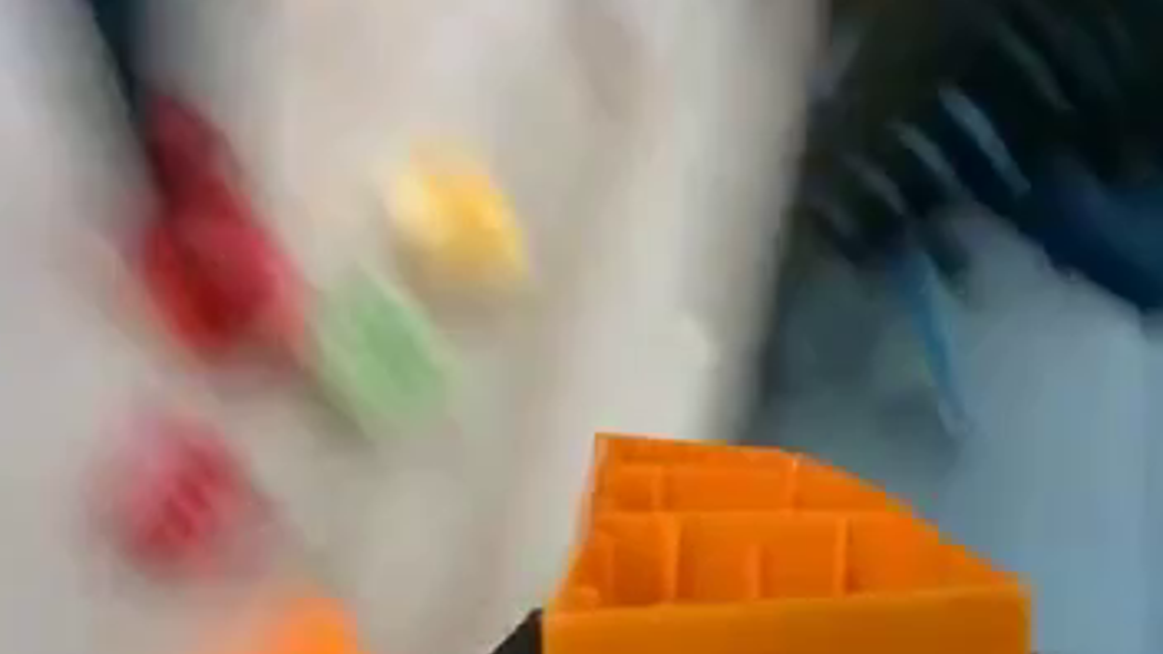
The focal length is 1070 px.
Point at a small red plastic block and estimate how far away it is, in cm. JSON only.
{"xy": [183, 503], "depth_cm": 29.5}
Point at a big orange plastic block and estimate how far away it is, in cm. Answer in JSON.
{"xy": [787, 649], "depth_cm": 7.2}
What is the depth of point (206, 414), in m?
0.32
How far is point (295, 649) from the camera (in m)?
0.28
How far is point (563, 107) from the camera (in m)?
0.45
